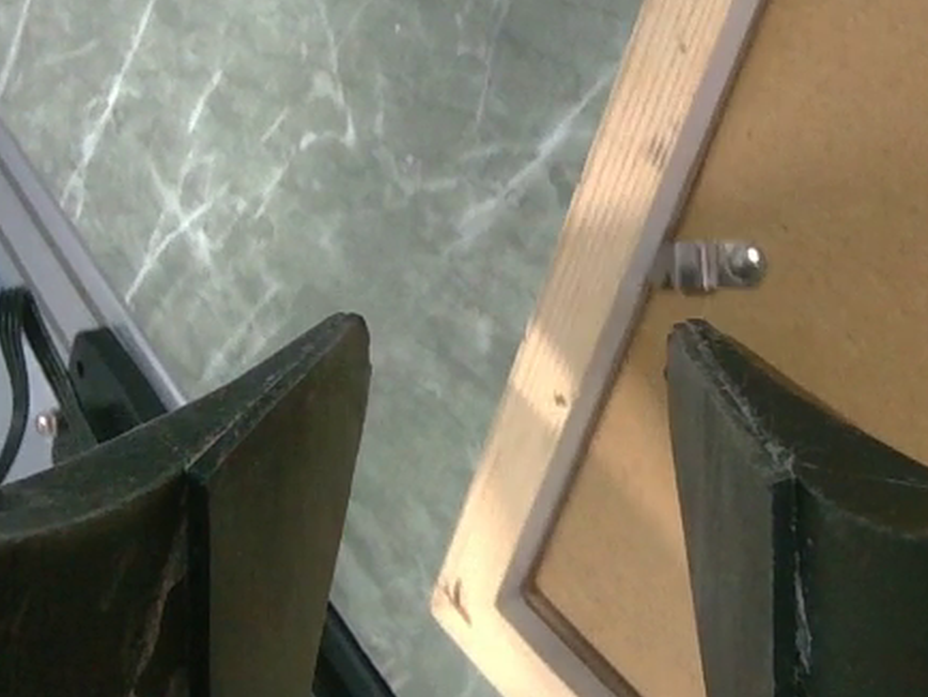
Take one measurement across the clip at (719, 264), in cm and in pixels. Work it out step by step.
Real size ≈ 1.9 cm
Edge pixels: (652, 272), (765, 260)
Apparent size = √((765 − 652)² + (272 − 260)²) = 114 px
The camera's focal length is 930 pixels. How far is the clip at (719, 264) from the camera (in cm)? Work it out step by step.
Distance = focal length × real size ÷ apparent size = 930 × 1.9 ÷ 114 = 15.5 cm
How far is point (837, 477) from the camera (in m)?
0.082
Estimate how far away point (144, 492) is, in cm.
7.7
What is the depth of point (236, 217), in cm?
27.3
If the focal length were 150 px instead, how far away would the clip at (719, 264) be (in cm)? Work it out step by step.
Distance = focal length × real size ÷ apparent size = 150 × 1.9 ÷ 114 = 2.5 cm
